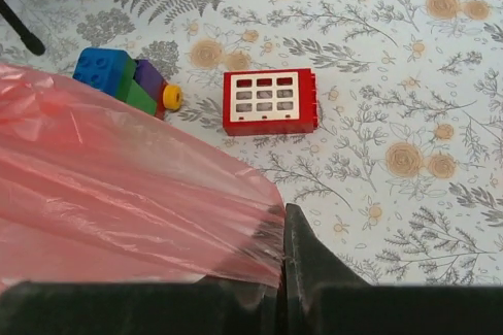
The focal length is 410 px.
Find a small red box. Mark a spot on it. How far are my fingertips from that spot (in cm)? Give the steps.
Where the fingertips would meet: pixel (285, 214), depth: about 14.9 cm
Small red box: pixel (264, 101), depth: about 43.0 cm
Forward = object depth - fingertip depth = 43.0 - 14.9 = 28.1 cm
Right of the fingertips: about -2.5 cm
Down from the fingertips: about -8.3 cm
Straight-line distance = sqrt(forward^2 + right^2 + down^2) = sqrt(28.1^2 + (-2.5)^2 + (-8.3)^2) = 29.4 cm
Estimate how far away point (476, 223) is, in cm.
41.5
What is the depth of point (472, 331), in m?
0.03
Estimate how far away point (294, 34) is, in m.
0.49
